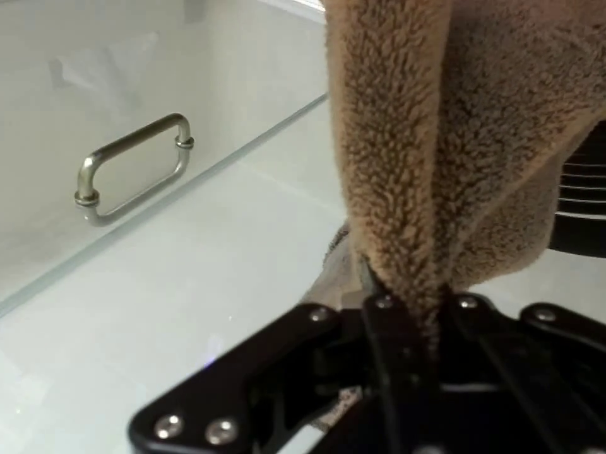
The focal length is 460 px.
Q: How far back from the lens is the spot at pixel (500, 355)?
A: Maybe 9.5 centimetres.
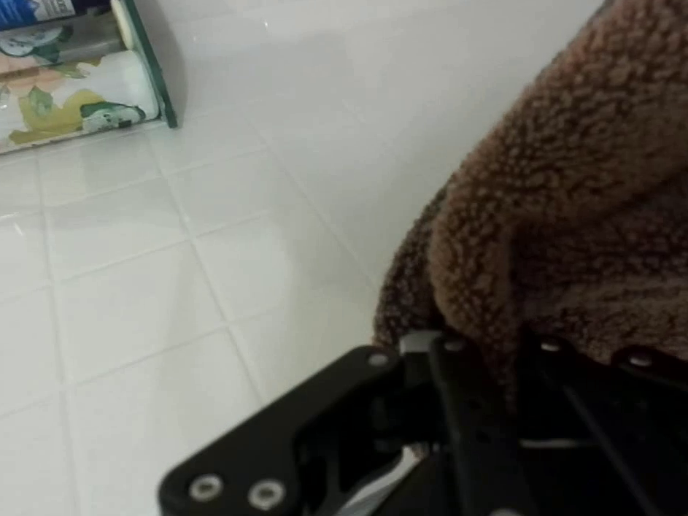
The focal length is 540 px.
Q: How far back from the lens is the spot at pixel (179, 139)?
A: Maybe 60.9 centimetres.
